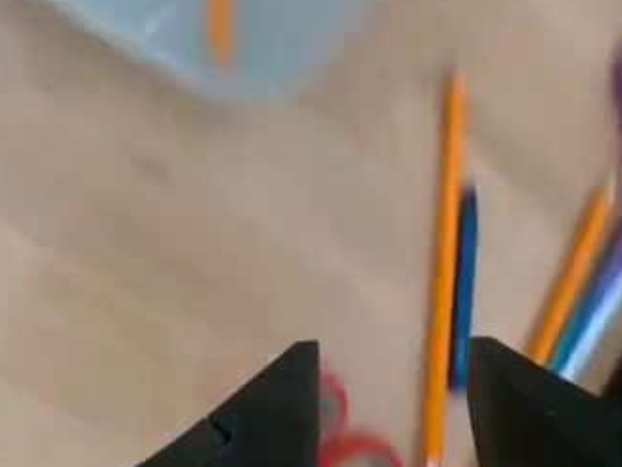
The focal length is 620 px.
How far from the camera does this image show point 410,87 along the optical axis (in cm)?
24.8

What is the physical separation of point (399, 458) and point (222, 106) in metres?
0.16

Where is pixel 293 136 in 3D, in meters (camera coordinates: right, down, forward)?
(-0.006, -0.037, 0.238)

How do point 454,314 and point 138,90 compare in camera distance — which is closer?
point 138,90

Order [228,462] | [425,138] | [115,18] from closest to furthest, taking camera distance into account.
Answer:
[228,462] < [115,18] < [425,138]

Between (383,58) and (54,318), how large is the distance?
15.7cm

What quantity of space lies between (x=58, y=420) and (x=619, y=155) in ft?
0.84

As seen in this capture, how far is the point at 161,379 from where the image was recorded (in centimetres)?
23.1

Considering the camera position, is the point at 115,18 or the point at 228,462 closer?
the point at 228,462

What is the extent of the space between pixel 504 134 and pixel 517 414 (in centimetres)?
19.8

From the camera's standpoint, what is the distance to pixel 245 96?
0.763ft

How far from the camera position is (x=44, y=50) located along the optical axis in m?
0.22

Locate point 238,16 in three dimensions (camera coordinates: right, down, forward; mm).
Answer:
(-26, -79, 230)

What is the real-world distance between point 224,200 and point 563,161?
0.15 m

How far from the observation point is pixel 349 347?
247mm

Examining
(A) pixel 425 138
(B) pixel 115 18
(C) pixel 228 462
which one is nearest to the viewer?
(C) pixel 228 462

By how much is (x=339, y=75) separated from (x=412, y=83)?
0.03 meters

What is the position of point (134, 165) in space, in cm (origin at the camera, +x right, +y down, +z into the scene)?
(-6.3, -2.4, 22.5)

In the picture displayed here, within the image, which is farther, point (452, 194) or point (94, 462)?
point (452, 194)

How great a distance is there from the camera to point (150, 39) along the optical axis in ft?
0.73

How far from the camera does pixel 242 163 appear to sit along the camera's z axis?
23.4 cm

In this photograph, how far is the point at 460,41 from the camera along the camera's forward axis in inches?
9.90

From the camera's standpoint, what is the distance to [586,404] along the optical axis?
0.247ft
